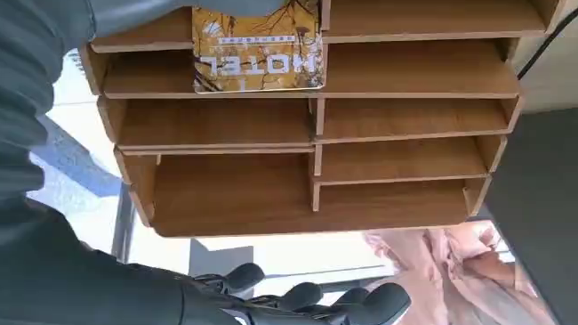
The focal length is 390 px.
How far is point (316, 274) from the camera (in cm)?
333.5
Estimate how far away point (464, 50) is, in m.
0.201
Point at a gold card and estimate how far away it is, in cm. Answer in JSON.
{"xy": [257, 47], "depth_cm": 16.0}
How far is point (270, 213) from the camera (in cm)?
23.4
